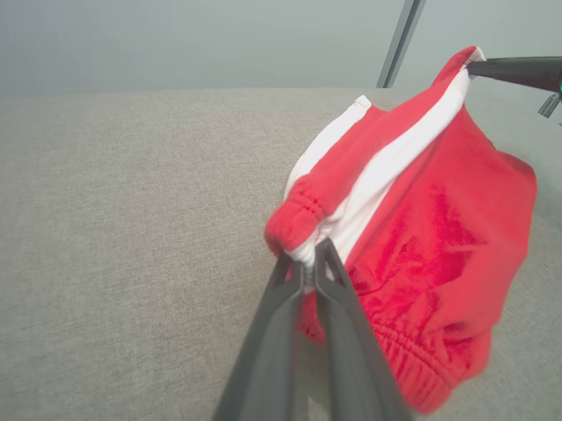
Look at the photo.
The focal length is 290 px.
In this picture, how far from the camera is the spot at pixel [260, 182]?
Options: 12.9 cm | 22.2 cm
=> 22.2 cm
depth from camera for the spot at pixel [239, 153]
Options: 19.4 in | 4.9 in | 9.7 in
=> 9.7 in
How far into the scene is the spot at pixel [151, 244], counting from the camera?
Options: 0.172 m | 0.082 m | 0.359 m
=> 0.172 m
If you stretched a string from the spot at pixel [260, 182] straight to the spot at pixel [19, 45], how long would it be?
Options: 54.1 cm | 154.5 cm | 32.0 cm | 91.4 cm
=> 54.1 cm
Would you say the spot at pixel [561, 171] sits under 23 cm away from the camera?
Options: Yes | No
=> No
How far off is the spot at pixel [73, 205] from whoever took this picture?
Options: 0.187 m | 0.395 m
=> 0.187 m
